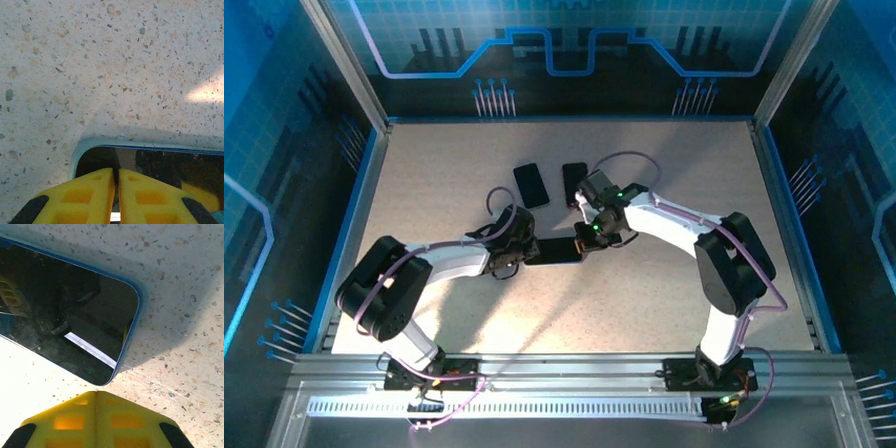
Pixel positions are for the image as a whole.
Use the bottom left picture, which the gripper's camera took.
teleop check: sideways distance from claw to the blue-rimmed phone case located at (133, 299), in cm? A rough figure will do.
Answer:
right by 2 centimeters
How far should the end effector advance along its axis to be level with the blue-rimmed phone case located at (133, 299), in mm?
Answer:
44 millimeters
